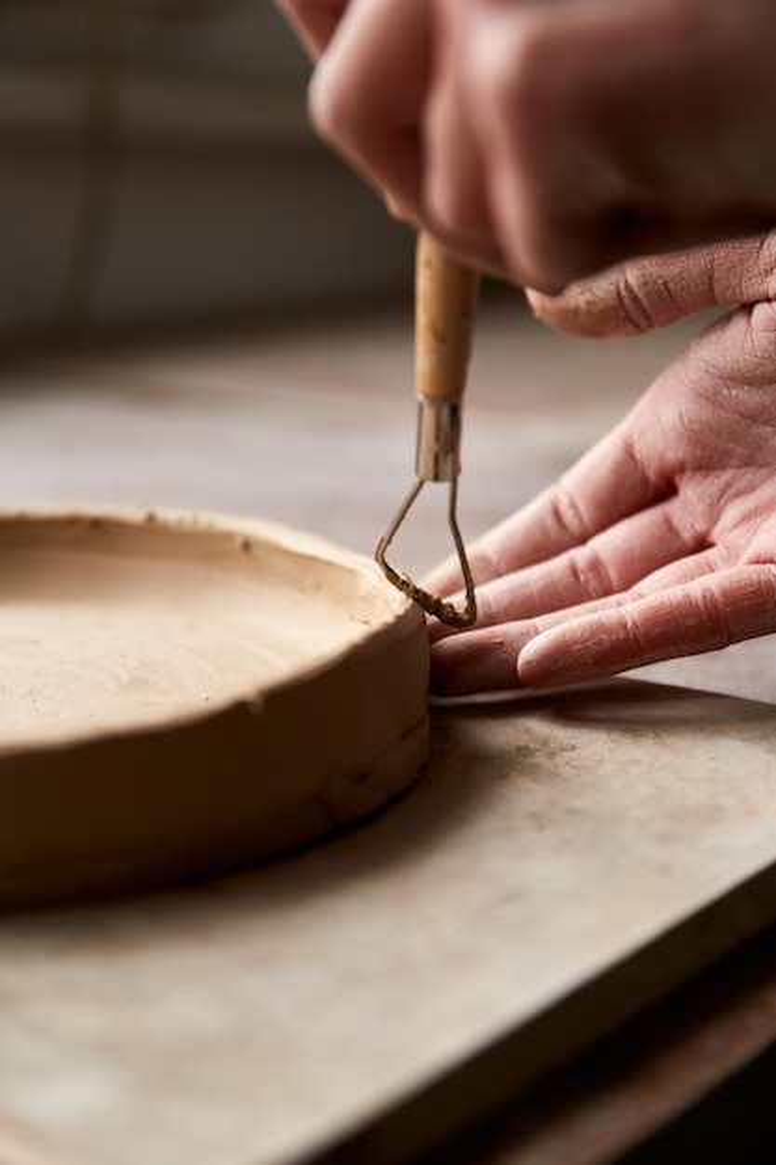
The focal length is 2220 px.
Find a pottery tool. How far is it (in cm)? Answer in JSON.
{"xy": [438, 410], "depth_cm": 52.5}
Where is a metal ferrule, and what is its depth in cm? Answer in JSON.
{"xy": [438, 440], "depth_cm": 52.8}
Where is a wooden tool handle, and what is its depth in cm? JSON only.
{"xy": [441, 322], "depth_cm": 50.9}
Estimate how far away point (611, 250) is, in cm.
44.0
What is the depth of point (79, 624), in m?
0.61
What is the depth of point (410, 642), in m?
0.53
